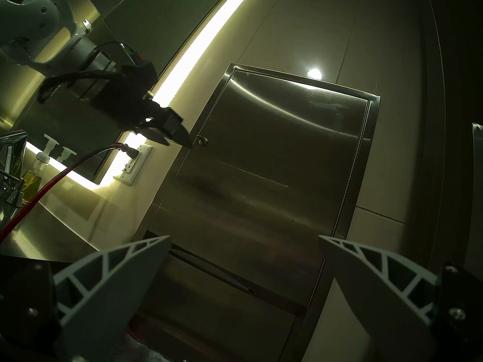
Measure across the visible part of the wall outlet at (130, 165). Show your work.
True span ≈ 12.0 cm
Opposite edges: (121, 182), (144, 143)
Span in the image = √((144 - 121)² + (182 - 143)²) = 45 px
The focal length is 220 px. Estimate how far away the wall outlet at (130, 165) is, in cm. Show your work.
Depth = focal length × true span / span in the image = 220 × 12.0 / 45 = 58.7 cm
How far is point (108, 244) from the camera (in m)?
0.50
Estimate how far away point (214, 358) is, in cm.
41.5
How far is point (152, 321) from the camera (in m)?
0.46
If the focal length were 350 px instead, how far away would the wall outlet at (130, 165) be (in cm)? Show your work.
Depth = focal length × true span / span in the image = 350 × 12.0 / 45 = 93.3 cm
